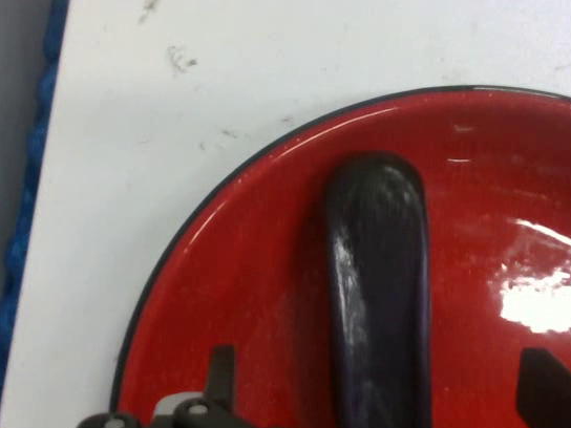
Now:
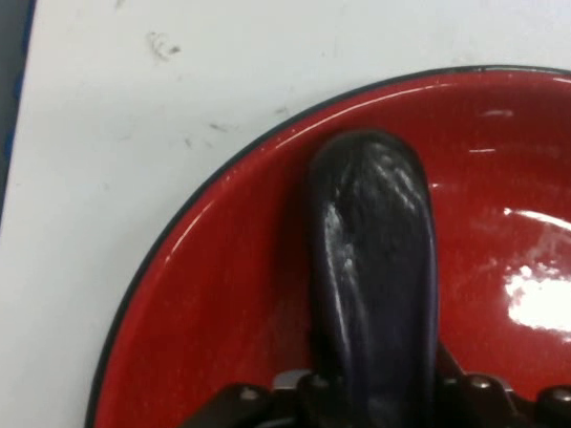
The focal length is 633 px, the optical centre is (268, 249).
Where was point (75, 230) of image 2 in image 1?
[100, 224]
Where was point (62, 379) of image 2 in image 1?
[89, 356]
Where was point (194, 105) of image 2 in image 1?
[209, 113]
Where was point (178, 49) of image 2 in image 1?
[195, 62]
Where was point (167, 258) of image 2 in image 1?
[185, 250]
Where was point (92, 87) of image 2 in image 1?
[117, 95]
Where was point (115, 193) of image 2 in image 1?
[137, 191]
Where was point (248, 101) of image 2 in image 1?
[257, 110]
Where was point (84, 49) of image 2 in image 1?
[109, 60]
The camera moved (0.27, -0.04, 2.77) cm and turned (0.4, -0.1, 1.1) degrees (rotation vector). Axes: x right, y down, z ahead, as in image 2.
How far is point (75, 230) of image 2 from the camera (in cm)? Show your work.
In image 1: (100, 224)
Lens distortion: small
Without the rotation = (100, 224) rotated by (-0.4, 0.1, -1.1) degrees = (101, 232)
Shift in x = 101 - 75 = 26 px
Pixels from centre = 101 - 268 = -167 px
Depth = (focal length * move right - pixels from centre * move ahead) / shift = (633 * 0.27 - (-167) * 2.77) / 26 = (170.91 - (-462.59)) / 26 = 633.5 / 26 = 24.4 cm
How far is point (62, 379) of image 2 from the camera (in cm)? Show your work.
In image 1: (89, 356)
Lens distortion: small
Without the rotation = (89, 356) rotated by (-0.4, 0.1, -1.1) degrees = (92, 364)
Shift in x = 92 - 62 = 30 px
Pixels from centre = 92 - 268 = -176 px
Depth = (focal length * move right - pixels from centre * move ahead) / shift = (633 * 0.27 - (-176) * 2.77) / 30 = (170.91 - (-487.52)) / 30 = 658.43 / 30 = 21.9 cm
